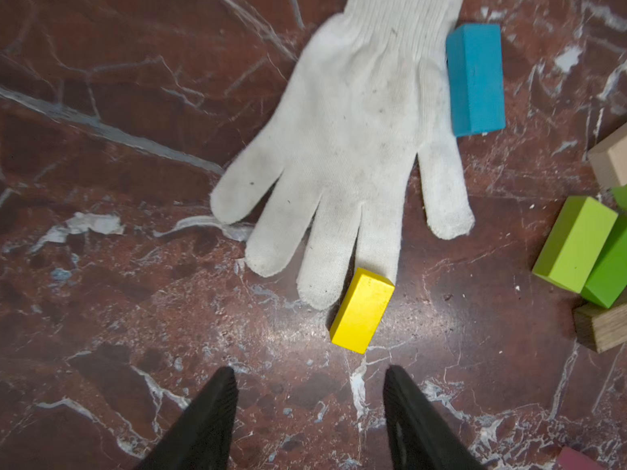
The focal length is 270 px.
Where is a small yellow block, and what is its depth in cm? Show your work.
Position in the image: (369, 292)
Endpoints: (345, 347), (377, 275)
Apparent span = √((377 - 345)² + (347 - 275)²) = 79 px
Real span ≈ 5.1 cm
Depth = focal length · real span / apparent span = 270 · 5.1 / 79 = 17.4 cm
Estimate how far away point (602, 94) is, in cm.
19.8
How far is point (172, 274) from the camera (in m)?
0.176
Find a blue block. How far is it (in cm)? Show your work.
Position in the image: (474, 53)
Endpoints: (449, 81), (502, 77)
Apparent span = √((502 - 449)² + (81 - 77)²) = 53 px
Real span ≈ 3.2 cm
Depth = focal length · real span / apparent span = 270 · 3.2 / 53 = 16.3 cm
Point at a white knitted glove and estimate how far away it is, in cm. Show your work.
Position in the image: (361, 114)
Endpoints: (288, 83), (467, 199)
Apparent span = √((467 - 288)² + (199 - 83)²) = 213 px
Real span ≈ 13.9 cm
Depth = focal length · real span / apparent span = 270 · 13.9 / 213 = 17.6 cm
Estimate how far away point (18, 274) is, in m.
0.166
